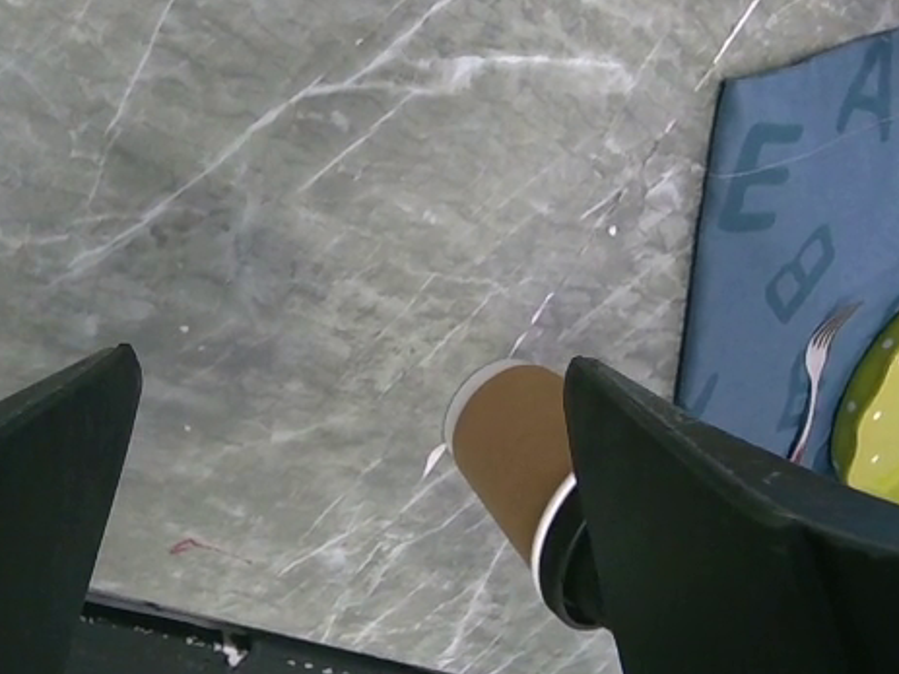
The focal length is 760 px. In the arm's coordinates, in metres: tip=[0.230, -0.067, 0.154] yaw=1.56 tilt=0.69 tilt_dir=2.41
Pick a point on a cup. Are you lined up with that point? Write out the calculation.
Cup: pixel (503, 432)
Where the gripper would land if it went straight down: (164, 190)
Offset right in the picture ≈ 0.125 m
Offset up in the picture ≈ -0.113 m
Picture right, in the arm's axes = (cos(yaw), sin(yaw)) = (cos(1.56), sin(1.56)) = (0.011, 1.000)
Picture up, in the arm's axes = (-sin(yaw), cos(yaw)) = (-1.000, 0.011)
Move = offset right * picture right + offset up * picture up = 0.125 * (0.011, 1.000) + (-0.113) * (-1.000, 0.011) = (0.114, 0.124) m
New position = tip + move = (0.230, -0.067) + (0.114, 0.124) = (0.344, 0.057) m
Length of the move = sqrt(0.114^2 + 0.124^2) = 0.168 m
Lined up (within 0.02 m)? 0.168 >= 0.02, so no
